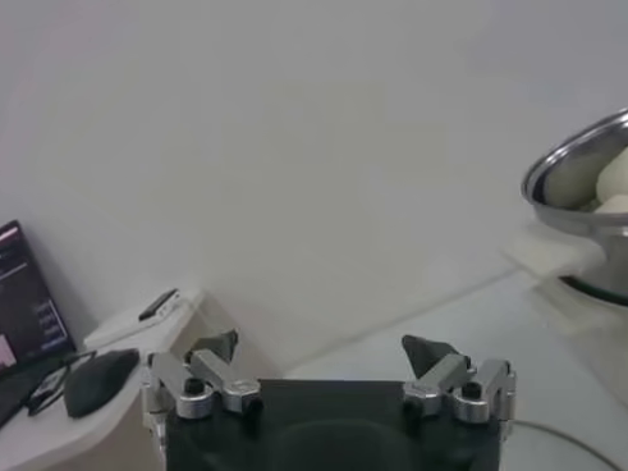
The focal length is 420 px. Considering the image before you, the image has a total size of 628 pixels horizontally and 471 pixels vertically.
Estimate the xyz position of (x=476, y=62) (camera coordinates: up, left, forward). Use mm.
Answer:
(245, -230, 598)

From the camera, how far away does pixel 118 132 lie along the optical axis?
0.662m

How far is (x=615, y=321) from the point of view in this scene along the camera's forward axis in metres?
0.317

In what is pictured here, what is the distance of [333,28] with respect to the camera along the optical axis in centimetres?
59.9

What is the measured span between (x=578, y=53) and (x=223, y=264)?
61.4 cm

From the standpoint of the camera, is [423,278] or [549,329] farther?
[423,278]

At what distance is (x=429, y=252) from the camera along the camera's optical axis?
0.680 meters

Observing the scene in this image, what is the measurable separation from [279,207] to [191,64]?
25.3 cm

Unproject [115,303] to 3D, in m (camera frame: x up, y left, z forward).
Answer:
(-0.123, 0.357, 0.745)

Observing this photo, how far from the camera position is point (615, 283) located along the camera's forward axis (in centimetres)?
30.2

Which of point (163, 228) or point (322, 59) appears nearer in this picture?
point (322, 59)

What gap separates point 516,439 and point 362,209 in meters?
0.371

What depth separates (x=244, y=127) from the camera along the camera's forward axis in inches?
25.42

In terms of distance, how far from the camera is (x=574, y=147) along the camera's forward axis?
433mm

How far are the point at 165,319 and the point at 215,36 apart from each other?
430mm

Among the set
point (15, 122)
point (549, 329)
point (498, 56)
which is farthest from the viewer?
point (15, 122)

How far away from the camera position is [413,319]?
69.6 cm

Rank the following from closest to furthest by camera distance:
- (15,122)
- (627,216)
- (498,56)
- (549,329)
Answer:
1. (627,216)
2. (549,329)
3. (498,56)
4. (15,122)

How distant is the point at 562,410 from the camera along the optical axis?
1.392 ft

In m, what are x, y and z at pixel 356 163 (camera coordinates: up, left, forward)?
(0.111, -0.064, 0.650)

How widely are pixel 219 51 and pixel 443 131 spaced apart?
35.2 cm

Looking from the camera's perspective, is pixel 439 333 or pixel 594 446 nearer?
pixel 594 446

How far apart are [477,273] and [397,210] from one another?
168mm
